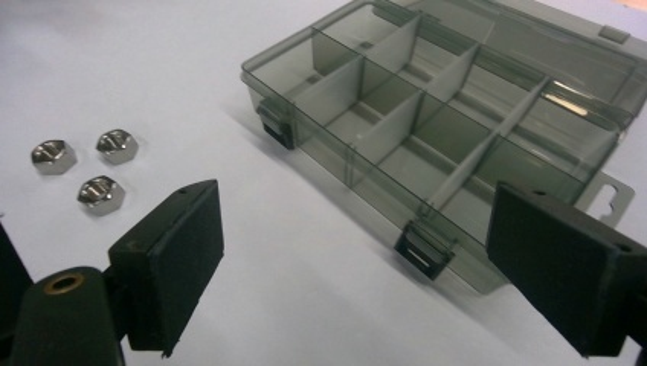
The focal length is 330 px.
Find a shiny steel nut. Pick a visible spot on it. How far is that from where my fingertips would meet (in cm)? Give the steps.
Where the fingertips would meet: at (349, 202), depth: about 11.2 cm
Shiny steel nut: at (118, 147), depth: about 21.7 cm
Forward = object depth - fingertip depth = 21.7 - 11.2 = 10.5 cm
Right of the fingertips: about -14.4 cm
Down from the fingertips: about -3.0 cm
Distance = sqrt(forward^2 + right^2 + down^2) = sqrt(10.5^2 + (-14.4)^2 + (-3.0)^2) = 18.1 cm
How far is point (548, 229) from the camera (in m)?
0.075
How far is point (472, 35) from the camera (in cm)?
28.7
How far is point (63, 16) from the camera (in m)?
0.323
